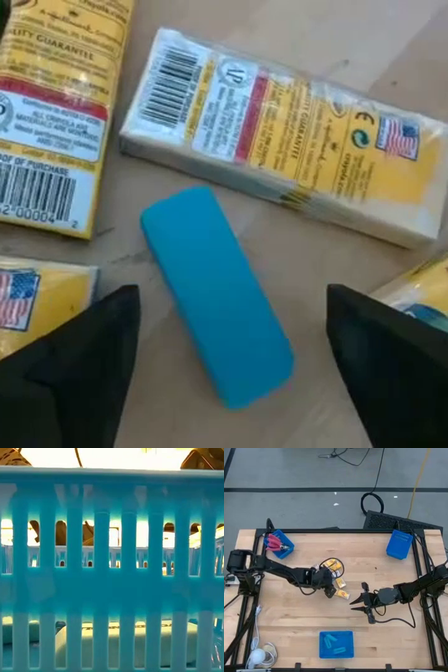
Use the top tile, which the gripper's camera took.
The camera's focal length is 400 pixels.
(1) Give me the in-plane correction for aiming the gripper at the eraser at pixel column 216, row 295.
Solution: Left: 0.5 cm, then up: 0.9 cm
